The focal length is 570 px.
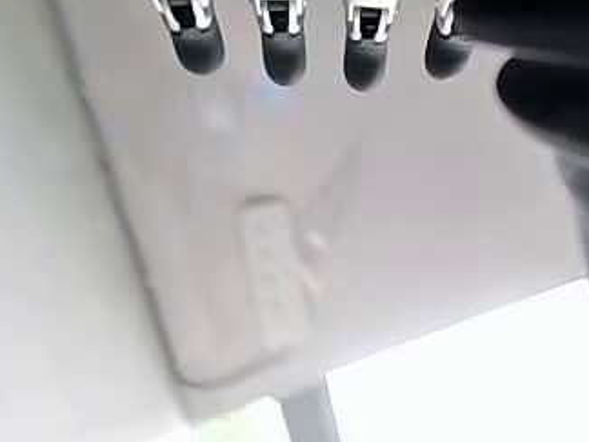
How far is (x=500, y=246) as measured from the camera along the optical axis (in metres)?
0.803

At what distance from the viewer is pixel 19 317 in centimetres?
25.9

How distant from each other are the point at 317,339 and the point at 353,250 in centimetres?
13.1

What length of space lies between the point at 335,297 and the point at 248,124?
0.259 metres

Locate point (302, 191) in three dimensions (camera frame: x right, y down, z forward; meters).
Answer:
(0.011, -0.037, 0.733)

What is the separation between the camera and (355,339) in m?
0.796

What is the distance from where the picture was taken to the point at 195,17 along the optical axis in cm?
15.5

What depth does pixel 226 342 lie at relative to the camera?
761 millimetres

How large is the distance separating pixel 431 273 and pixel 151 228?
379 millimetres

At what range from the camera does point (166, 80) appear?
0.671m

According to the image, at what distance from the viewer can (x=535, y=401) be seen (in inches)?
34.88

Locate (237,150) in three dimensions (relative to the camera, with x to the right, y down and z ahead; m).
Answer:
(-0.068, -0.087, 0.706)

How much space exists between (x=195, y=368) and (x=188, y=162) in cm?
26.5

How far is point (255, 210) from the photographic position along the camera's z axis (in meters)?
0.728

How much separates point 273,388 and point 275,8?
671 millimetres

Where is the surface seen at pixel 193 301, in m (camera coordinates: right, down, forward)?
(-0.123, 0.099, 0.741)

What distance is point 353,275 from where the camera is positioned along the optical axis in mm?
773

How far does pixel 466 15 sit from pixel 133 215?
0.665 metres
